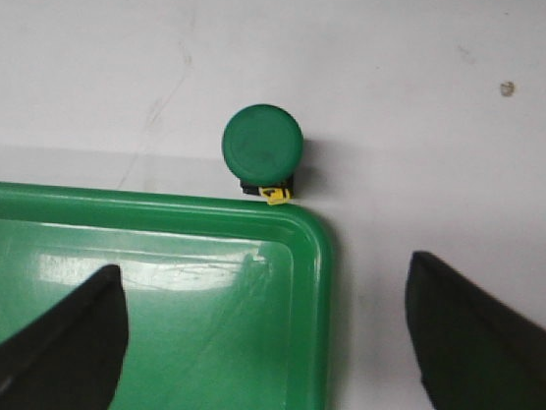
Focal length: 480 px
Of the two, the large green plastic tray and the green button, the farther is the large green plastic tray.
